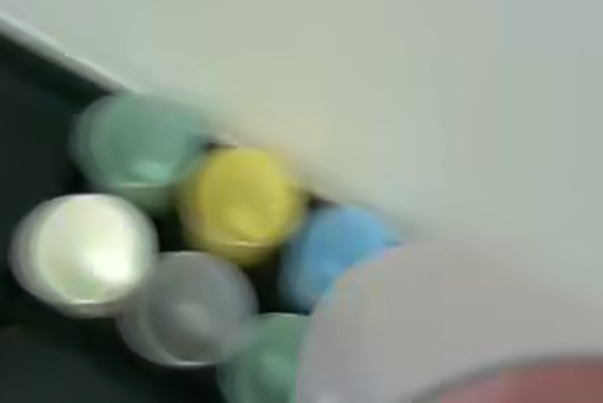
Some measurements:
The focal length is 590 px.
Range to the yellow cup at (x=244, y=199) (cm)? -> 41.1 cm from the camera.
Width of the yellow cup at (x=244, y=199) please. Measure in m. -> About 0.078 m across.
